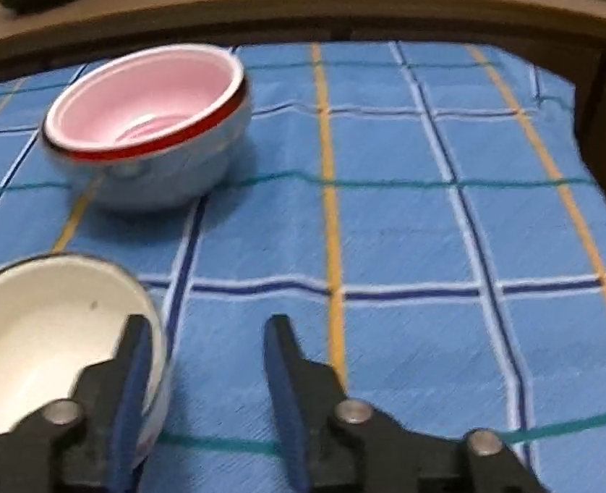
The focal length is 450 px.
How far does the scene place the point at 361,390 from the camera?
179 mm

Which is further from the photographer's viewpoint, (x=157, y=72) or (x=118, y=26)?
(x=118, y=26)

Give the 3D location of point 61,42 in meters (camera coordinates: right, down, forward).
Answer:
(-0.260, -0.229, 0.401)

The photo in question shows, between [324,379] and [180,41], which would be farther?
[180,41]

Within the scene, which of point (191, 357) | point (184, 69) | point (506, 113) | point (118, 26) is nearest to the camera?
point (191, 357)

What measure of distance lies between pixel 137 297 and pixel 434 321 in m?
0.13

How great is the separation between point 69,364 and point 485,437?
0.16 metres

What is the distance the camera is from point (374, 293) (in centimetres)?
21.3

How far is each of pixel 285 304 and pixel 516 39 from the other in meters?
0.41

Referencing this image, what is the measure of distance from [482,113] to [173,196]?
0.793 feet

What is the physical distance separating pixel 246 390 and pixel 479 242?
5.75 inches

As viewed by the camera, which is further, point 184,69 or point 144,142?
point 184,69

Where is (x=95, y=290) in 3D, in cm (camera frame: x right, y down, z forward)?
(-8.4, 1.9, 16.6)

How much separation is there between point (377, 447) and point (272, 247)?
6.38 inches

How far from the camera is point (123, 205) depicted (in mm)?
220

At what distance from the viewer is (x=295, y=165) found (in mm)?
272

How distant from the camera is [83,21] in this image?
15.30 inches

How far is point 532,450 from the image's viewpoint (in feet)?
0.51

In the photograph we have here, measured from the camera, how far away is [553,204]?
0.25m

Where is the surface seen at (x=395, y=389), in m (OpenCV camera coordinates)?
(0.041, 0.060, 0.179)

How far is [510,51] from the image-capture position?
0.42 metres

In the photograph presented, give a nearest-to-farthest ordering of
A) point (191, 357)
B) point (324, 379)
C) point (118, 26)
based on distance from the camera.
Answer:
point (324, 379) → point (191, 357) → point (118, 26)

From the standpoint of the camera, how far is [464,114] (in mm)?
312
